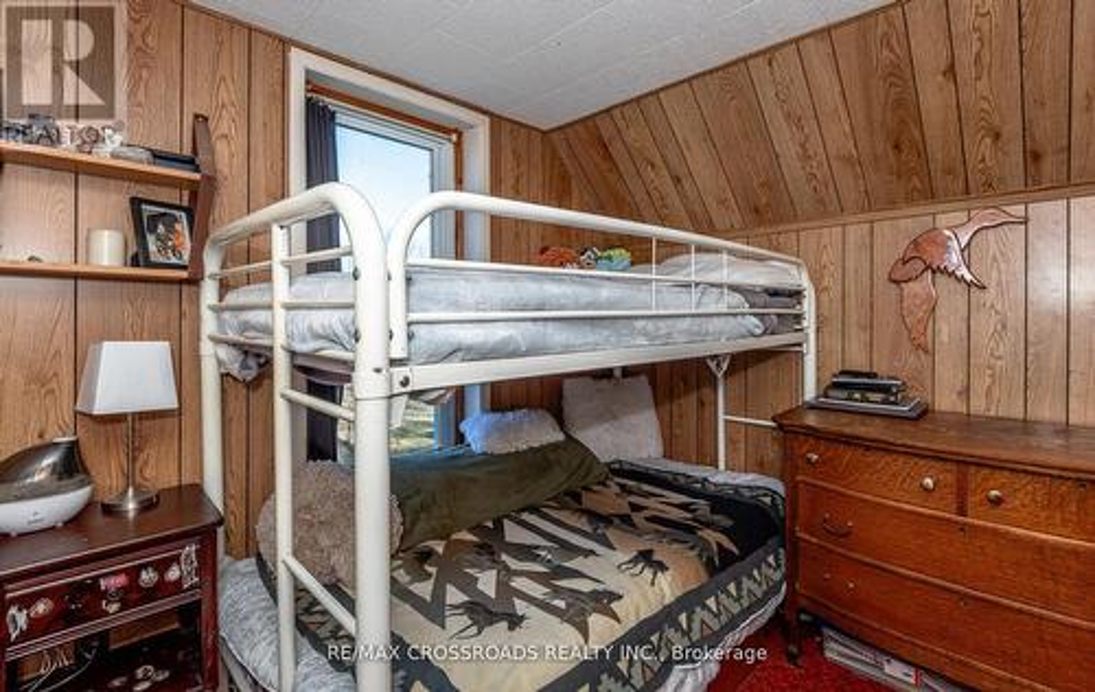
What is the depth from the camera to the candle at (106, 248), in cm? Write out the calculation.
Opposite edges: (86, 248), (125, 248)
True size across the view: about 11.2 cm
Apparent size = 125 - 86 = 39 px
Focal length: about 530 px
Depth = focal length * true size / apparent size = 530 * 11.2 / 39 = 152.2 cm
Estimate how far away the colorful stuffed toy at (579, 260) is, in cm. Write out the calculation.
Opposite edges: (536, 257), (632, 259)
True size across the view: about 38.2 cm
Apparent size = sqrt((632 - 536)^2 + (259 - 257)^2) = 96 px
Depth = focal length * true size / apparent size = 530 * 38.2 / 96 = 210.9 cm
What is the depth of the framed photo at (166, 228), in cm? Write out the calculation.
Opposite edges: (162, 201), (162, 268)
True size across the view: about 20.9 cm
Apparent size = 268 - 201 = 67 px
Depth = focal length * true size / apparent size = 530 * 20.9 / 67 = 165.3 cm
